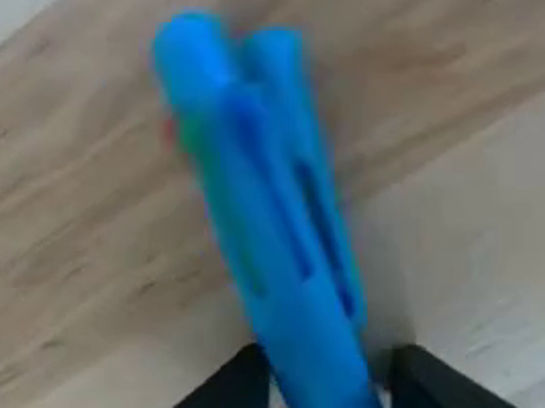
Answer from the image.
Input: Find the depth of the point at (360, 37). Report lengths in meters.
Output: Roughly 0.085 meters.
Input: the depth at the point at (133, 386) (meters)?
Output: Somewhere near 0.103 meters.
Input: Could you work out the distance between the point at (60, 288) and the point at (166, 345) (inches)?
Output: Somewhere around 0.7 inches.
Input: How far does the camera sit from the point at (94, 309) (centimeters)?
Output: Depth: 9.8 centimeters.
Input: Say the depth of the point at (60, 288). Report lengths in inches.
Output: 3.8 inches from the camera.
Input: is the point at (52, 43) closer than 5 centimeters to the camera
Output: No
